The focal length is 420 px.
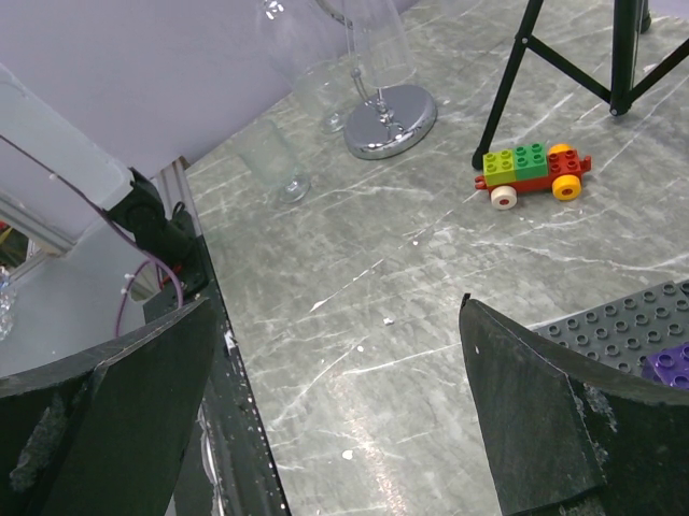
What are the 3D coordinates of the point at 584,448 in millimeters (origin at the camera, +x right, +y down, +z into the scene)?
(38, 32, 69)

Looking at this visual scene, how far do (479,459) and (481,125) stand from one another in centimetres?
42.0

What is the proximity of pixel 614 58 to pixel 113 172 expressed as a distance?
0.601 m

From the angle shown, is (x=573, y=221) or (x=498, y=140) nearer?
(x=573, y=221)

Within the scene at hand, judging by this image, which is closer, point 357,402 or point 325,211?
point 357,402

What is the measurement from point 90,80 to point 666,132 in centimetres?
87.1

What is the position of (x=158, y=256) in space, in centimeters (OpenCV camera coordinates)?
(-29.3, 0.1, 63.8)

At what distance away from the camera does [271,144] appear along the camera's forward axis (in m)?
0.608

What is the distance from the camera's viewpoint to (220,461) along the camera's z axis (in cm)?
44.7

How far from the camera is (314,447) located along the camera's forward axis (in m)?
0.416

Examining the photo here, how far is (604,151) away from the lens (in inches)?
18.54

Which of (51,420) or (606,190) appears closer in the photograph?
(51,420)

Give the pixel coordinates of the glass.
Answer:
(275,161)

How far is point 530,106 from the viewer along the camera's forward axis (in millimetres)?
556

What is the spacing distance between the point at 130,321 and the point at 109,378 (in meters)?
0.637

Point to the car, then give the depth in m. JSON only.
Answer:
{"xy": [532, 173], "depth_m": 0.449}

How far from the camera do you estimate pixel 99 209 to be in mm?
557

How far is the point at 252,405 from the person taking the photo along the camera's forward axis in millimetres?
473

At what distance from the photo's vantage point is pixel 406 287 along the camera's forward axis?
0.478 m
